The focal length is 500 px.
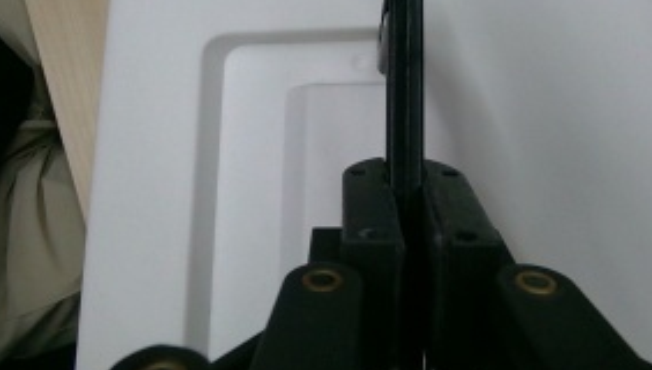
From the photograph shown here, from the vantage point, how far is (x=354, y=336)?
0.060 meters

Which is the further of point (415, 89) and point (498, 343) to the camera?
point (415, 89)

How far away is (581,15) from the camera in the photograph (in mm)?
114

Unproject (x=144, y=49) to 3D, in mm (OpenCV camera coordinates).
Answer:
(-51, -38, 143)

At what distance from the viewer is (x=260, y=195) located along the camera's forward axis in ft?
0.434

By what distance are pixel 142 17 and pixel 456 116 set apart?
93mm

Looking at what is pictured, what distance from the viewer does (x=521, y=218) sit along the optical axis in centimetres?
11.6

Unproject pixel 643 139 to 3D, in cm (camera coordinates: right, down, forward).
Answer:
(7.1, -1.0, 10.8)

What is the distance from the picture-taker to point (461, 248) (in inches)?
2.80

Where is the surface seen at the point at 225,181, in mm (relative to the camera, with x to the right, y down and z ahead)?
(-27, -1, 137)

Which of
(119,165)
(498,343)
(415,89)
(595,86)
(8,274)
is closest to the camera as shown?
(498,343)

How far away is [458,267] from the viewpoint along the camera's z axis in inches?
2.81

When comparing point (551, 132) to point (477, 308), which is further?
point (551, 132)

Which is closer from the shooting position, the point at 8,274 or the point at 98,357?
the point at 98,357

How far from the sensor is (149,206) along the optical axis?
0.134 metres

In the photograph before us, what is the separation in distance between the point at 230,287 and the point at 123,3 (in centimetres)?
8.8

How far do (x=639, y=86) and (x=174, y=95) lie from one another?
116 mm

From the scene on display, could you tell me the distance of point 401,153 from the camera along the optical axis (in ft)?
0.294

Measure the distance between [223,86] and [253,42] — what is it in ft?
0.049

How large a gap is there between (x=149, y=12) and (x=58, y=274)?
1.029 feet

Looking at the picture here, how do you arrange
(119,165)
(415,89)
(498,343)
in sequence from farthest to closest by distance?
(119,165) > (415,89) > (498,343)

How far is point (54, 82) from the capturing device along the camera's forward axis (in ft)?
1.130

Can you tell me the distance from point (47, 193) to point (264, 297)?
0.363 meters
